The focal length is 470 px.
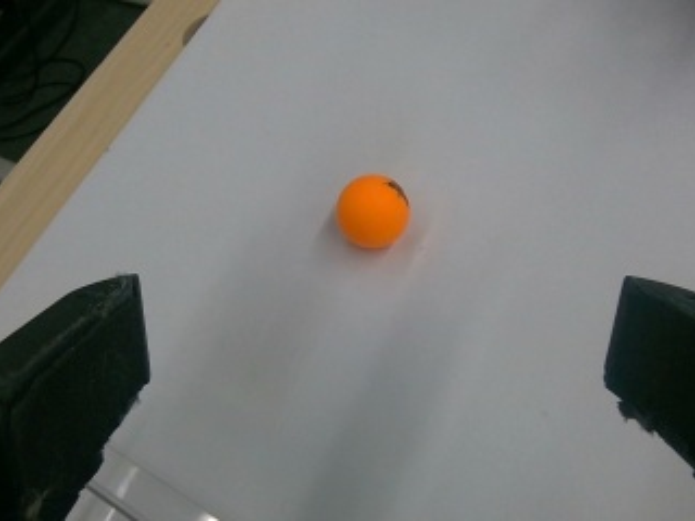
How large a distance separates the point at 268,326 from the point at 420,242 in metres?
0.101

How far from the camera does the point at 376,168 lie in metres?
0.307

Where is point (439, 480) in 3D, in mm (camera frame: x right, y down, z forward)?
(43, 104, 222)

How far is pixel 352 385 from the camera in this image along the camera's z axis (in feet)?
0.814

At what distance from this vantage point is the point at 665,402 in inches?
2.89

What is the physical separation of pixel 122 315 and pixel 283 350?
18.9cm

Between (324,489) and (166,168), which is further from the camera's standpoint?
(166,168)

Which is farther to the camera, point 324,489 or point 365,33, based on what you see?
point 365,33

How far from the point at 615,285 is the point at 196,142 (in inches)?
11.33

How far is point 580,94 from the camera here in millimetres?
305

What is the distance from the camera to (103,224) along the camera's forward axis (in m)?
0.327

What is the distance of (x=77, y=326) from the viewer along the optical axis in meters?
0.068

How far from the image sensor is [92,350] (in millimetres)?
70

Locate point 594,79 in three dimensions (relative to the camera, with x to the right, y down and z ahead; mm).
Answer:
(160, -118, 309)

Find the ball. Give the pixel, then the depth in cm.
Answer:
(374, 211), 25.0 cm

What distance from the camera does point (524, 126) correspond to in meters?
0.302

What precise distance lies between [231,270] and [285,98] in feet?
0.465

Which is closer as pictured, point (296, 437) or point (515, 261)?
point (296, 437)
